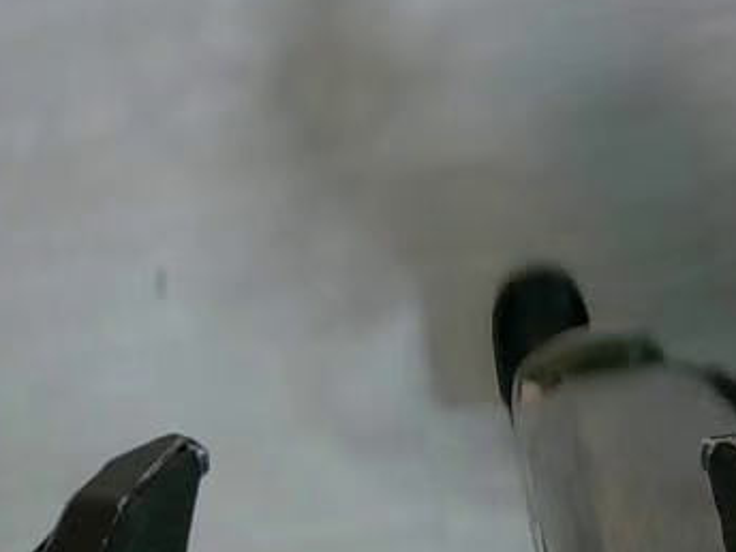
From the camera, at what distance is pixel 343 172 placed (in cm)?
56.4

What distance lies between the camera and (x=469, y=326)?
22.45 inches

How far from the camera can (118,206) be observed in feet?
1.898

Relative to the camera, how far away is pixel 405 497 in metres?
0.594

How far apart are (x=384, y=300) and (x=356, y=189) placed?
7.5cm

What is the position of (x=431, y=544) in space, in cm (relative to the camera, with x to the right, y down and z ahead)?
(4.4, 18.8, 59.8)

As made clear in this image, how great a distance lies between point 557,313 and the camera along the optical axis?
536 mm

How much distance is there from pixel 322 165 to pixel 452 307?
124 mm

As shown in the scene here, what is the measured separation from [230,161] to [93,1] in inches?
5.10

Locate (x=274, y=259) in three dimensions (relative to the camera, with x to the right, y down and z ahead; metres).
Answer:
(-0.061, -0.010, 0.577)

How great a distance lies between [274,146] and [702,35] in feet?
0.894

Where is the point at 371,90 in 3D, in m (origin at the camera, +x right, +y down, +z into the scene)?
(0.002, -0.115, 0.554)

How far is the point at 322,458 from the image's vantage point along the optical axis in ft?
1.954

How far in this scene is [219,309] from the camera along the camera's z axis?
1.916ft

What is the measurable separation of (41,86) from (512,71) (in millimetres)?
301

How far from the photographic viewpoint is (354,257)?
1.879ft

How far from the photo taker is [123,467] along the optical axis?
9.3 centimetres

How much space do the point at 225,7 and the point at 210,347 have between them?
0.715 ft
